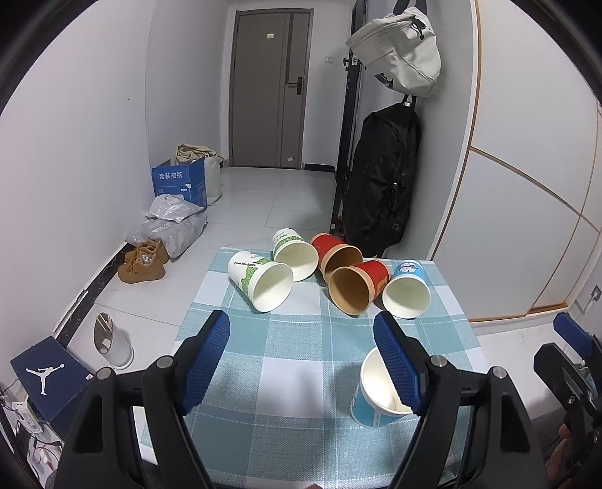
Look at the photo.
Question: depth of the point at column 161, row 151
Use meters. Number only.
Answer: 1.207

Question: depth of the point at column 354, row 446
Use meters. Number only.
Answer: 0.164

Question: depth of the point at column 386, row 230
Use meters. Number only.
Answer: 0.600

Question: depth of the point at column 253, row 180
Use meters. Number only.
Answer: 2.070

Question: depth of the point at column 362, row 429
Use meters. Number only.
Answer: 0.181

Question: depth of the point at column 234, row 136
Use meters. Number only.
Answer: 2.297

